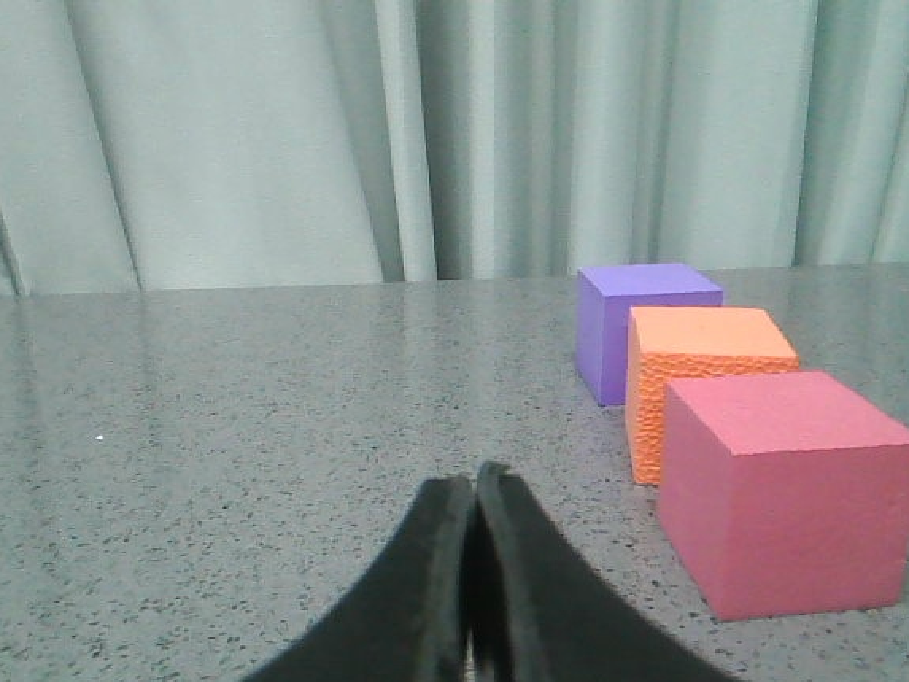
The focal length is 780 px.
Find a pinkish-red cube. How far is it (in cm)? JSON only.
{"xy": [792, 484], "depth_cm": 23.4}
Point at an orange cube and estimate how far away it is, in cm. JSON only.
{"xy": [676, 342], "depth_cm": 31.9}
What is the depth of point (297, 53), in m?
0.589
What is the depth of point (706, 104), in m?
0.619
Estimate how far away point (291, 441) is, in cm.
37.7
